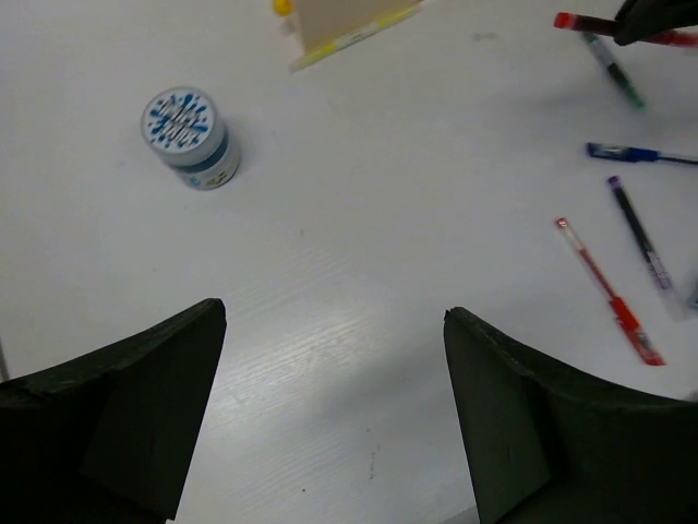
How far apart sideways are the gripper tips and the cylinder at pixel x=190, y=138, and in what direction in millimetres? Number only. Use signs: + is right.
-124
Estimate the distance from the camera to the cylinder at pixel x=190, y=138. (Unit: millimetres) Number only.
345
